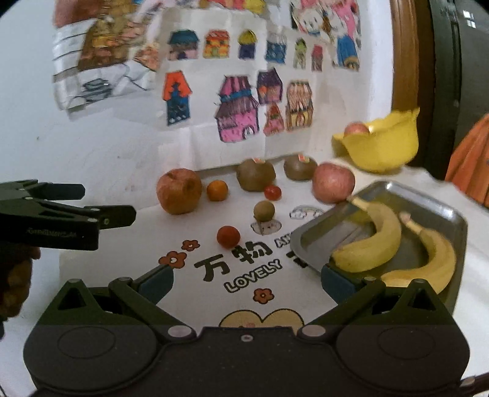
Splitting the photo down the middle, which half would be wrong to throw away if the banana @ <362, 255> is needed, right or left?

right

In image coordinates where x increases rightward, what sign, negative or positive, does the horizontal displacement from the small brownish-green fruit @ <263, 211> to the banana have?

positive

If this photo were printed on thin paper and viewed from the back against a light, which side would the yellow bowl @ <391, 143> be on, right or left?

left

